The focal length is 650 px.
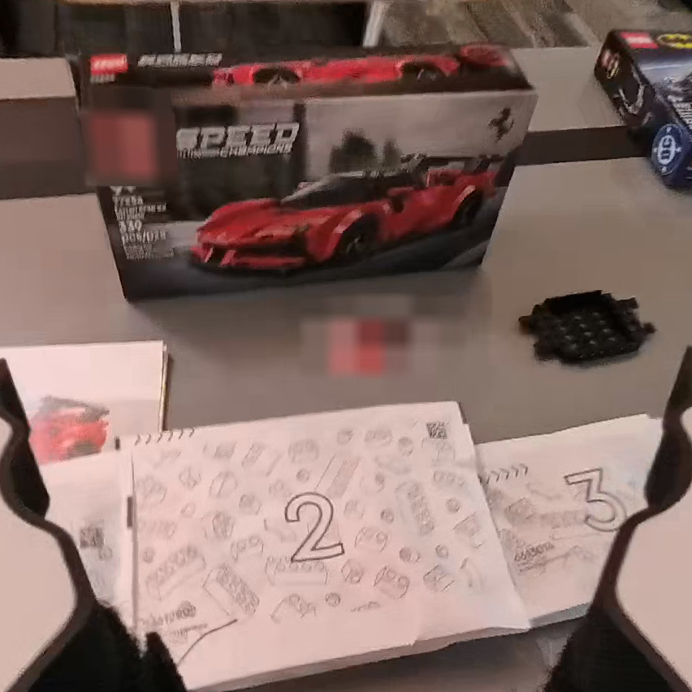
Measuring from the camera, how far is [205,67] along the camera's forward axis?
0.37 m

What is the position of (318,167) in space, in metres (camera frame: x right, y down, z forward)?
(-0.016, -0.106, 0.397)

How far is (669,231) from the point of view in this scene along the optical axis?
1.813 ft

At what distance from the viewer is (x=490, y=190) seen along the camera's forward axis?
445mm

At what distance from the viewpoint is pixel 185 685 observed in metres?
0.29

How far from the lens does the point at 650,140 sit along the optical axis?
610 millimetres

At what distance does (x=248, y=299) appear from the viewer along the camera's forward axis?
0.46 meters

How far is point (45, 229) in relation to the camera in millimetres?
482

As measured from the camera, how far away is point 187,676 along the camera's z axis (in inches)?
11.36

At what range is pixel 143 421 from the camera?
1.270ft
